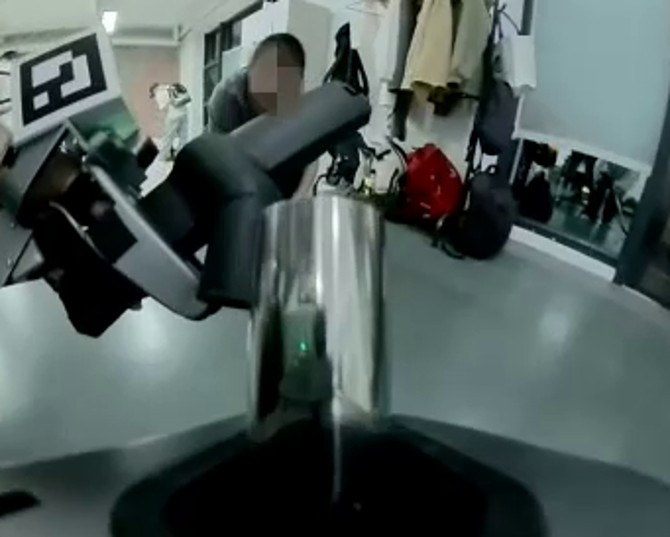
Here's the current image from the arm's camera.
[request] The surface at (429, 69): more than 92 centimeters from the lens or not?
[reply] yep
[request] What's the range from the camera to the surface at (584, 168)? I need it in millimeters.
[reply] 1482 millimeters
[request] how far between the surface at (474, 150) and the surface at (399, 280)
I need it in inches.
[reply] 34 inches
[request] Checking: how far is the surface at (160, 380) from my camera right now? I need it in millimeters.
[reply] 594 millimeters
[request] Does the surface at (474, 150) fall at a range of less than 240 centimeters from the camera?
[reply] yep
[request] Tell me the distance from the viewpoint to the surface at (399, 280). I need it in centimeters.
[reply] 118 centimeters
